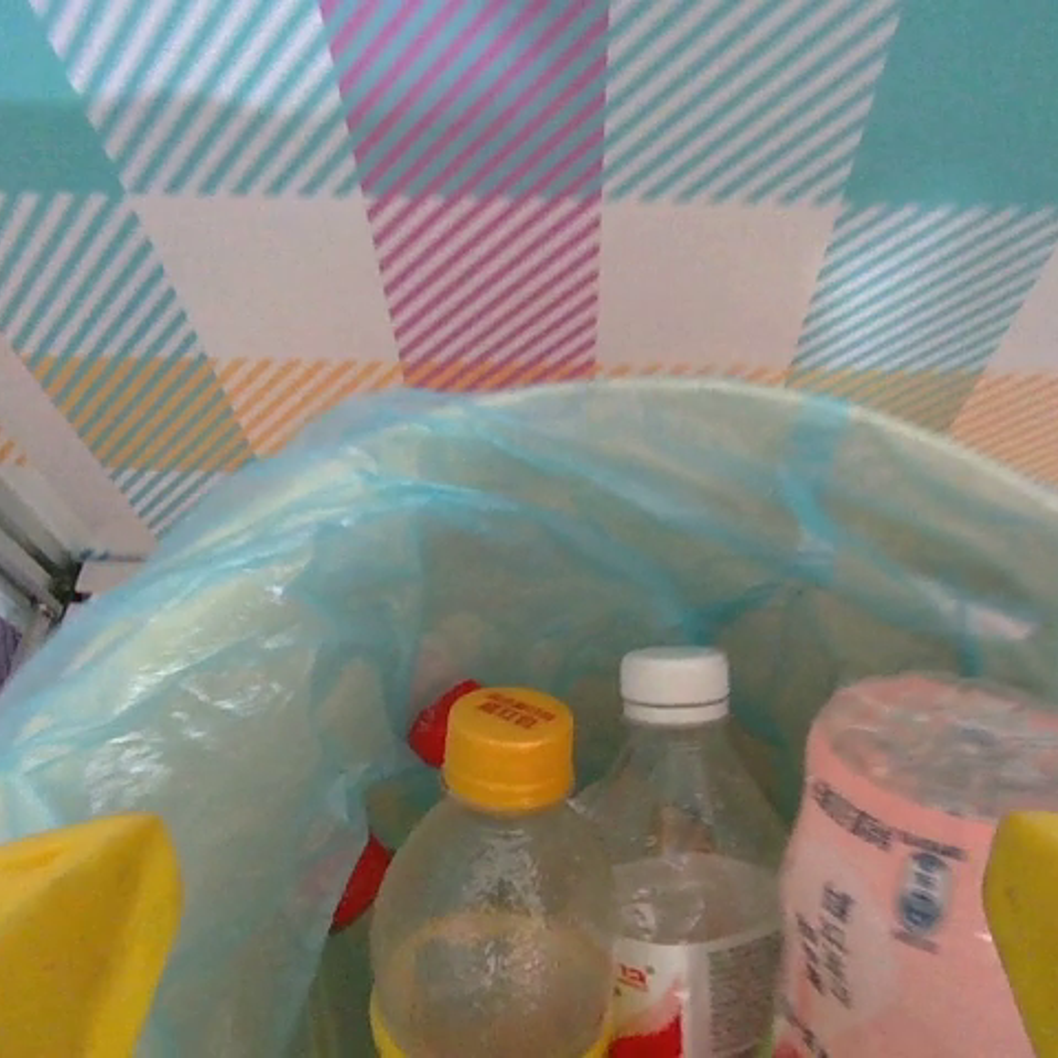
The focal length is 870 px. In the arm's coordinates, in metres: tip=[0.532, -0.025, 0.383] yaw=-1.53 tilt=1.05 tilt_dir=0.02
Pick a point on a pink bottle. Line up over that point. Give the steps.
Pink bottle: pixel (929, 862)
Where the gripper would land: (564, 994)
Error right in the picture ≈ 0.061 m
Error up in the picture ≈ 0.012 m
Picture right, in the arm's axes = (cos(yaw), sin(yaw)) = (cos(-1.53), sin(-1.53)) = (0.041, -0.999)
Picture up, in the arm's axes = (-sin(yaw), cos(yaw)) = (0.999, 0.041)
Move = error right × picture right + error up × picture up = 0.061 × (0.041, -0.999) + 0.012 × (0.999, 0.041) = (0.014, -0.060) m
Goal = tip + move = (0.532, -0.025) + (0.014, -0.060) = (0.546, -0.085) m
Length of the move = √(0.014² + (-0.060)²) = 0.062 m
Lined up before moving (within 0.02 m)? 0.062 ≥ 0.02, so no
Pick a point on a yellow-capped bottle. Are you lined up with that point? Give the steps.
Yellow-capped bottle: pixel (501, 884)
Where the gripper would land: (564, 994)
Error right in the picture ≈ -0.015 m
Error up in the picture ≈ 0.022 m
Picture right, in the arm's axes = (cos(yaw), sin(yaw)) = (cos(-1.53), sin(-1.53)) = (0.041, -0.999)
Picture up, in the arm's axes = (-sin(yaw), cos(yaw)) = (0.999, 0.041)
Move = error right × picture right + error up × picture up = -0.015 × (0.041, -0.999) + 0.022 × (0.999, 0.041) = (0.021, 0.016) m
Goal = tip + move = (0.532, -0.025) + (0.021, 0.016) = (0.553, -0.009) m
Length of the move = √(0.021² + 0.016²) = 0.026 m
Lined up (within 0.02 m)? 0.026 ≥ 0.02, so no
